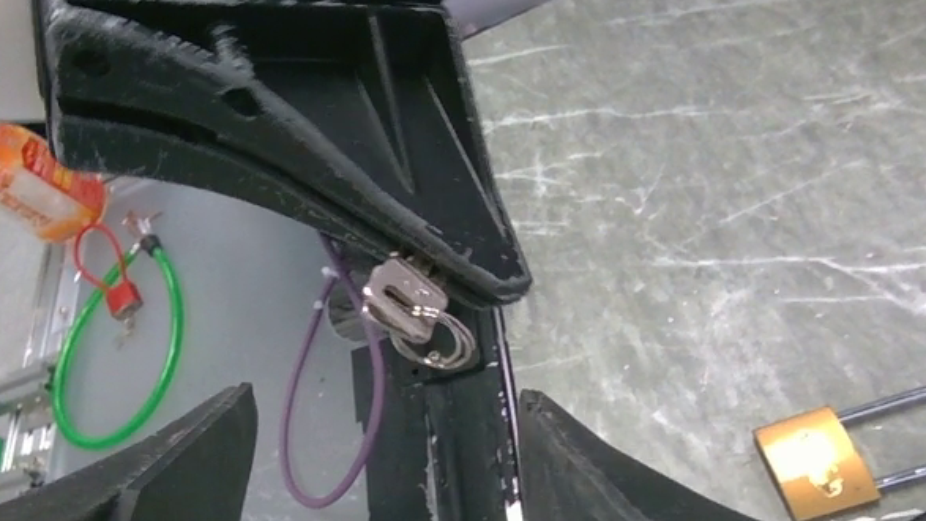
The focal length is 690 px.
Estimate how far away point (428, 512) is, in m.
0.495
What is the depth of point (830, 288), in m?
0.435
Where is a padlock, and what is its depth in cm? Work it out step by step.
Pixel: (816, 464)
Edges: (868, 403), (893, 487)
Apparent size = √((893 - 868)² + (487 - 403)²) = 88 px
True size ≈ 4.7 cm
Distance from the camera = focal length × true size / apparent size = 690 × 4.7 / 88 = 36.9 cm
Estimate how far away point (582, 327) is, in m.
0.503
